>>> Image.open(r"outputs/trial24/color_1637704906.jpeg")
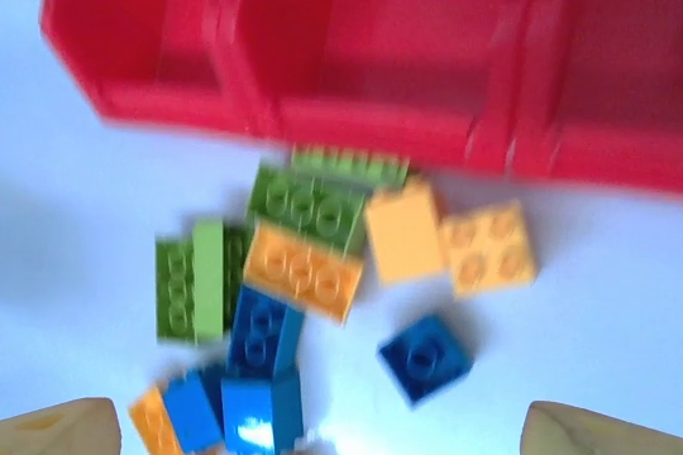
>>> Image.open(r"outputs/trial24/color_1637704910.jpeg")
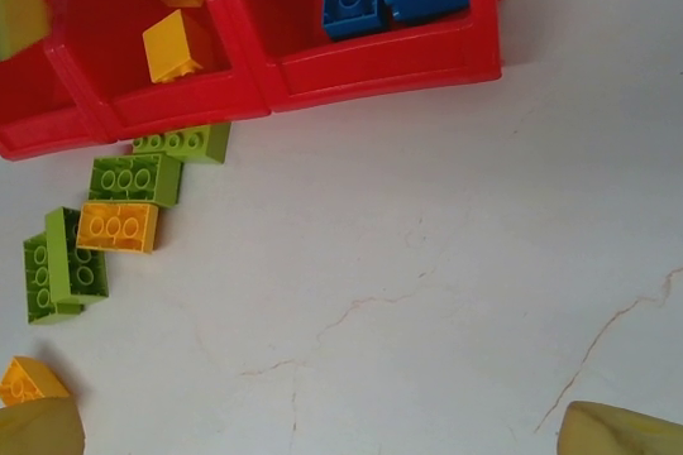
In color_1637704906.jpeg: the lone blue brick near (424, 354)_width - 0.03 meters
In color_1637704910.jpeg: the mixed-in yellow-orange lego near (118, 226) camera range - 0.33 meters
